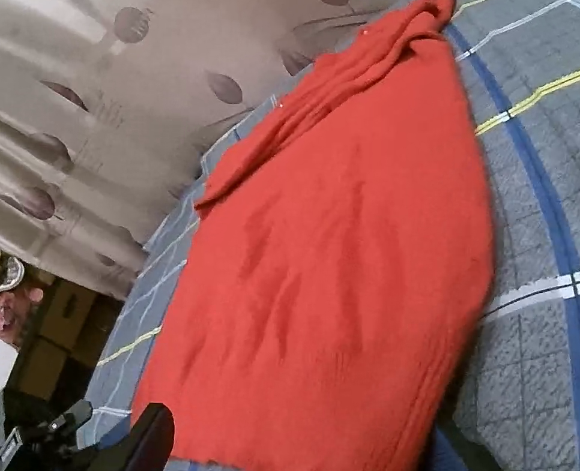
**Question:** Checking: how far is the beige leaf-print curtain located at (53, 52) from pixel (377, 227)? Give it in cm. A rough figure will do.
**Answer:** 77 cm

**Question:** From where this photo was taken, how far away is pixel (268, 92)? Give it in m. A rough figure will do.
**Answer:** 0.66 m

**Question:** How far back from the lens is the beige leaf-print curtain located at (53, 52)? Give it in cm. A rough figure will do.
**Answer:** 59 cm

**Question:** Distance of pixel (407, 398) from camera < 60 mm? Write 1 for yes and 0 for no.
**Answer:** 0

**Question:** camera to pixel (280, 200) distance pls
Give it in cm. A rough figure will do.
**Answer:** 31 cm

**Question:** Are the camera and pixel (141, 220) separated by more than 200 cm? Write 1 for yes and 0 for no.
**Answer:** 0

